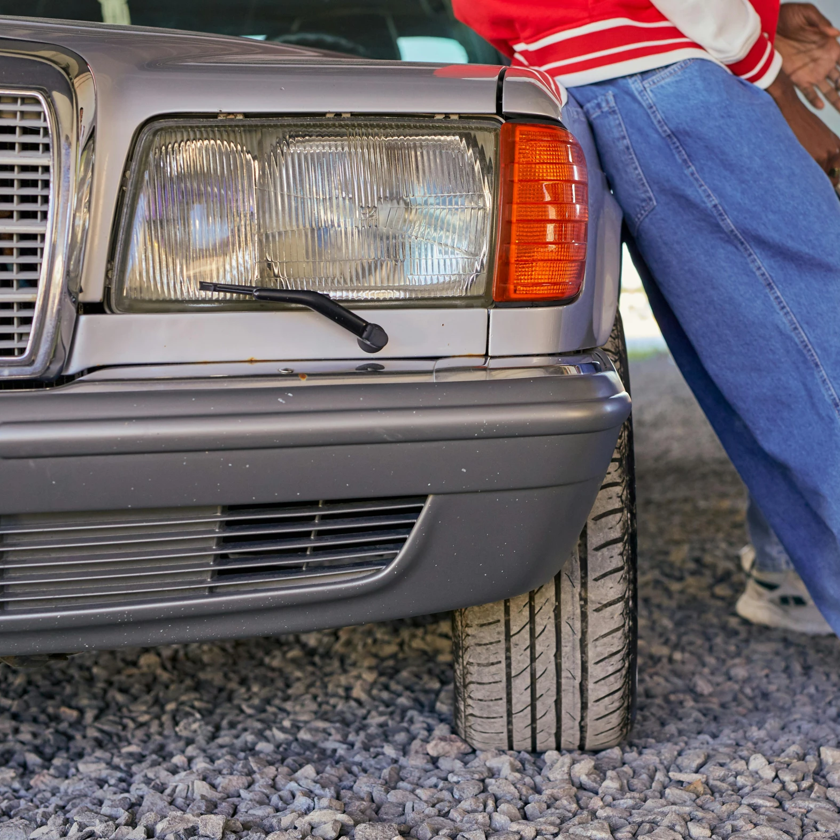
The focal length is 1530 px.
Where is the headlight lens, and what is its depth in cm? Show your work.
Position in the image: (309, 209)
Edges: (124, 221), (493, 202)
Span in pixels = sqrt((493 - 124)**2 + (221 - 202)**2) = 369 px
Physical span ~ 37.9 cm
Distance = focal length * physical span / span in pixels = 1530 * 37.9 / 369 = 157.1 cm
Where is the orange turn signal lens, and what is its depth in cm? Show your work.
Position in the image: (541, 215)
Edges: (539, 302), (542, 125)
Span in pixels = sqrt((542 - 539)**2 + (302 - 125)**2) = 177 px
Physical span ~ 18.5 cm
Distance = focal length * physical span / span in pixels = 1530 * 18.5 / 177 = 159.9 cm
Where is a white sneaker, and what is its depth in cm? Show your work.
Position in the image: (778, 599)
Edges: (740, 564), (826, 634)
Span in pixels = sqrt((826 - 740)**2 + (634 - 564)**2) = 111 px
Physical span ~ 17.5 cm
Distance = focal length * physical span / span in pixels = 1530 * 17.5 / 111 = 241.2 cm
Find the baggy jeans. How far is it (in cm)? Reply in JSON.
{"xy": [791, 350], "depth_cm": 184.2}
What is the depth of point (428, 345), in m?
1.579
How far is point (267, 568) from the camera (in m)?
1.569
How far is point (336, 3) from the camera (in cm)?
236.4
